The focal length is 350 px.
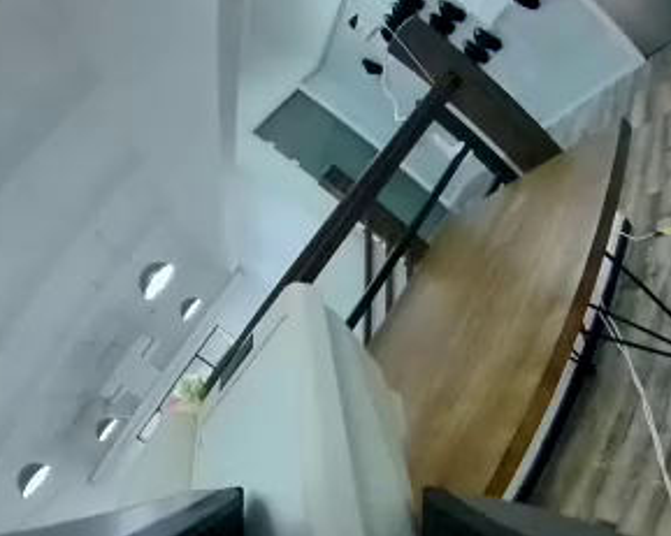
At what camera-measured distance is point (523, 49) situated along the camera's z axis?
131.59 inches

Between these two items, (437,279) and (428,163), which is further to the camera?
(428,163)

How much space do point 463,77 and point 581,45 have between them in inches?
103.56

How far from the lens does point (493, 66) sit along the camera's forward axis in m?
3.70

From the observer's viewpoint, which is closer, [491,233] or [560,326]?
[560,326]

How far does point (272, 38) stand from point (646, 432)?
5.61m

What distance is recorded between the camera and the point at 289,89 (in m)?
4.99

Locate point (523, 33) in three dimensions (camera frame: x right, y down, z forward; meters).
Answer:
(1.955, -2.538, 3.208)

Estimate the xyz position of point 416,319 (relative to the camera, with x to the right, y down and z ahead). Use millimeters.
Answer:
(226, 138, 948)

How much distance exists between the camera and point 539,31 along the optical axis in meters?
3.09

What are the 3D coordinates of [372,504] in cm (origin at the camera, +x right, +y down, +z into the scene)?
(1.0, 6.1, 7.8)

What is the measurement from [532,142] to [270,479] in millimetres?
2058

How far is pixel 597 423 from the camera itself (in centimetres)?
107.4

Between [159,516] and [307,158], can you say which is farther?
[307,158]

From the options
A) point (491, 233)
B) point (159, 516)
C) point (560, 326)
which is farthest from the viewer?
point (491, 233)

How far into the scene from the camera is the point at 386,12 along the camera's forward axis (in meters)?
3.85

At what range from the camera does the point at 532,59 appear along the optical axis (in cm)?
336.3

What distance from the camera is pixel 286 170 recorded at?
4.55 m

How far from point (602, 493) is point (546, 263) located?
0.97 meters

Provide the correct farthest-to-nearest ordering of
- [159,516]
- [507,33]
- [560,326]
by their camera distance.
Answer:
[507,33] > [560,326] > [159,516]

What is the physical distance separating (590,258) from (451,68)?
1.57m

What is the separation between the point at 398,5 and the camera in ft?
12.26

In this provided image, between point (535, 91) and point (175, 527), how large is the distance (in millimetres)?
4761
